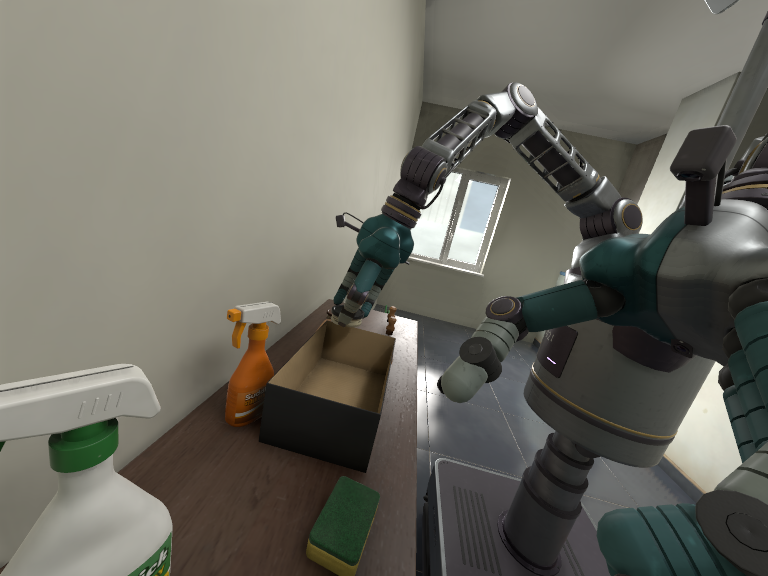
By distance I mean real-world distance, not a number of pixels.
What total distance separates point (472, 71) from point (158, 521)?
11.249ft

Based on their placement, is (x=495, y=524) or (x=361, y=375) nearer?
(x=361, y=375)

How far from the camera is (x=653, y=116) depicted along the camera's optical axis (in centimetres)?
269.8

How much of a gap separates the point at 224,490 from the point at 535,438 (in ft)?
7.121

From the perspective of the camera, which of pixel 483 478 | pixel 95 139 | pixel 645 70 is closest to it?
pixel 95 139

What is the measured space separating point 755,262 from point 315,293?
104.3 centimetres

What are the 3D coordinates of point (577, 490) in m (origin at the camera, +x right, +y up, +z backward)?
(0.569, -0.596, -0.832)

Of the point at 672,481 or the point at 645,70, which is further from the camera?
the point at 645,70

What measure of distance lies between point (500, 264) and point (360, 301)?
12.018 ft

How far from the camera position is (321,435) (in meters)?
0.463

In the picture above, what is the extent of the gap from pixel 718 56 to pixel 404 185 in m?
2.807

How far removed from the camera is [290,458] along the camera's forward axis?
46.5cm

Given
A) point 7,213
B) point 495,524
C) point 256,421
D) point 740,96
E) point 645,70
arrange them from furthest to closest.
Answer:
point 645,70
point 495,524
point 740,96
point 256,421
point 7,213

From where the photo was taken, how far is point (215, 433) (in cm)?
47.9

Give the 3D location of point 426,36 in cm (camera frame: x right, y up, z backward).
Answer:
(34.6, 205.0, -230.6)

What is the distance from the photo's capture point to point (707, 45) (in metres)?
1.784

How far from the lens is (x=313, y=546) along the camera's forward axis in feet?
1.097

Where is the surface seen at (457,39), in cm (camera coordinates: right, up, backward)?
(58.6, 198.2, -225.7)

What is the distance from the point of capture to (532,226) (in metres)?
3.683

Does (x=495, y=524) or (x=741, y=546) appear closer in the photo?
(x=741, y=546)

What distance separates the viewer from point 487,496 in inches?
43.78

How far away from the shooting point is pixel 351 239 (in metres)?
1.477

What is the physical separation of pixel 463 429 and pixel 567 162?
169.6 cm
